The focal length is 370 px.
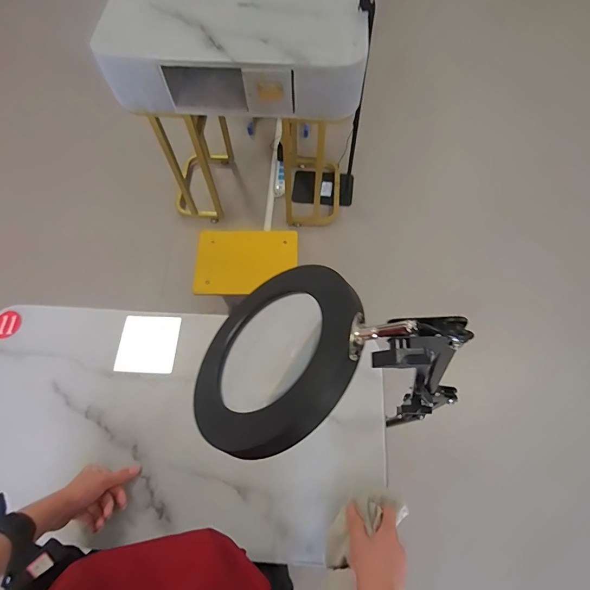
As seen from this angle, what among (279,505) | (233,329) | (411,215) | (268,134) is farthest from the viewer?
(411,215)

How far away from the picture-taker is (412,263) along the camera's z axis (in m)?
2.106

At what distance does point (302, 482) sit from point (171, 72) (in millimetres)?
1134

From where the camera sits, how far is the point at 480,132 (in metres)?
1.896

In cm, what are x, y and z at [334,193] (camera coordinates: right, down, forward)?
(18.8, -48.4, 175.7)

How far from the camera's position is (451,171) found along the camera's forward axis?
6.618 ft

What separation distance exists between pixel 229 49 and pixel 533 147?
1.587 metres

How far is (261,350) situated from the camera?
29.1cm

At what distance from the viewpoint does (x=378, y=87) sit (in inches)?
73.44

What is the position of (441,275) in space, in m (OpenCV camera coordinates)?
(0.835, -0.110, 2.097)

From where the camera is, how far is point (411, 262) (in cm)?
211.0

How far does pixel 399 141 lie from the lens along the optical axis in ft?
6.405

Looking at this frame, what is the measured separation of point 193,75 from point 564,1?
61.29 inches

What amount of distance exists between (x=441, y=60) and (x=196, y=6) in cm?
119.0

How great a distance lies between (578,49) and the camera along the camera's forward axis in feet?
5.107

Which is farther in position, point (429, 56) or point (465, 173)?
point (465, 173)

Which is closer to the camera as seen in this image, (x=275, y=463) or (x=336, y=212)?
(x=275, y=463)

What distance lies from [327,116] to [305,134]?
851 millimetres

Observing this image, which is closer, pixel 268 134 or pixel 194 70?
pixel 194 70

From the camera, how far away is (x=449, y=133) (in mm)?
1871

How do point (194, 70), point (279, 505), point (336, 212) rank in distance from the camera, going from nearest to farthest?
point (279, 505)
point (194, 70)
point (336, 212)

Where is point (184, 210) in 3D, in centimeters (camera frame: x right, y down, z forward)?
(-53.0, -40.5, 176.3)

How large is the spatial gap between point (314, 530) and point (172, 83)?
1.210 m
